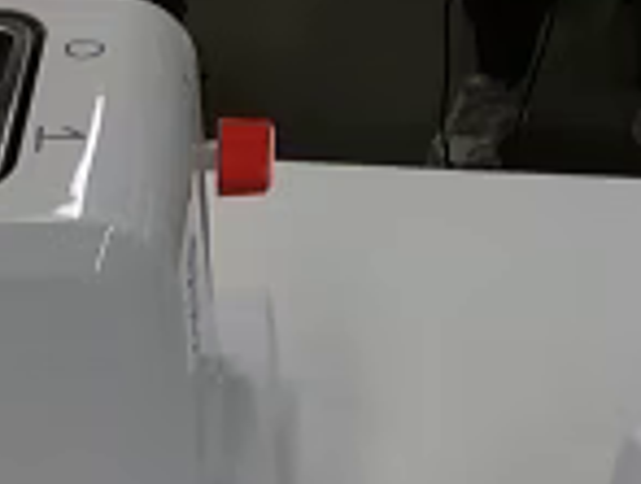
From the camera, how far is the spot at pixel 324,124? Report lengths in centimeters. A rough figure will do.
204
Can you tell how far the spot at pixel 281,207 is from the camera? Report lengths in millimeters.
773
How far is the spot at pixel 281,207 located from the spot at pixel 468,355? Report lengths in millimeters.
156
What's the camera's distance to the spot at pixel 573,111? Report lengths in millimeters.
2082
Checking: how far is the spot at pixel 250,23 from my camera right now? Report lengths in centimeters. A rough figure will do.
226
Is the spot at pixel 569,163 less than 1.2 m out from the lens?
No
